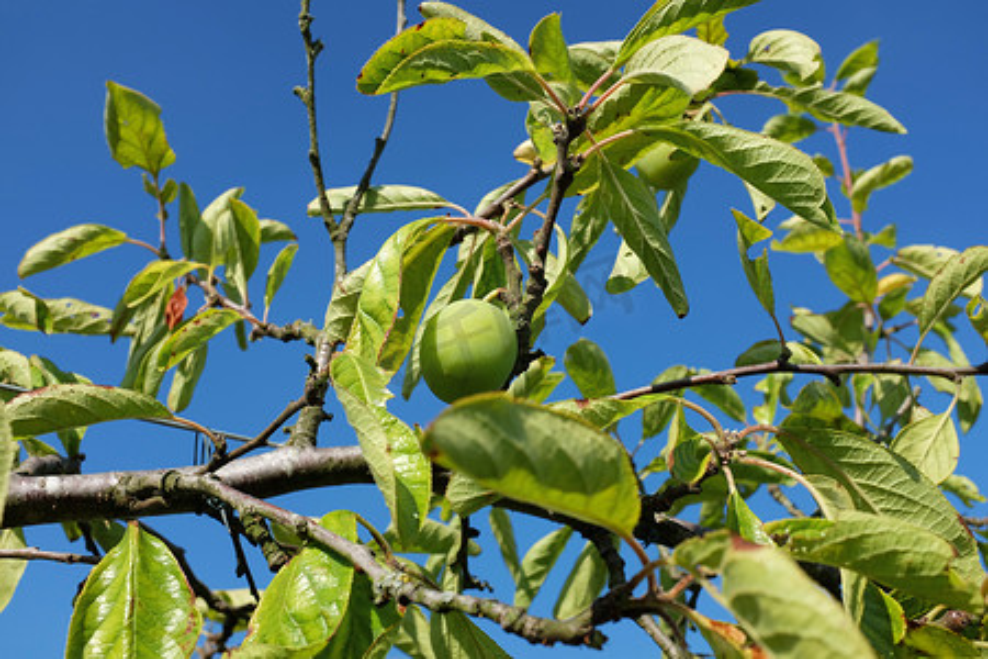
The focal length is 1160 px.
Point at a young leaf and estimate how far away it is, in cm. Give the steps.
Pixel: (536, 458)
Endpoints: (435, 420), (637, 497)
Span in the image = sqrt((637 - 435)^2 + (497 - 420)^2) = 216 px
Actual span ≈ 6.8 cm
Depth = focal length * actual span / span in the image = 1160 * 6.8 / 216 = 36.5 cm
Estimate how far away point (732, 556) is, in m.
0.361
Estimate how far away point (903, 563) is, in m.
0.448
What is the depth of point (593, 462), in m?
0.375
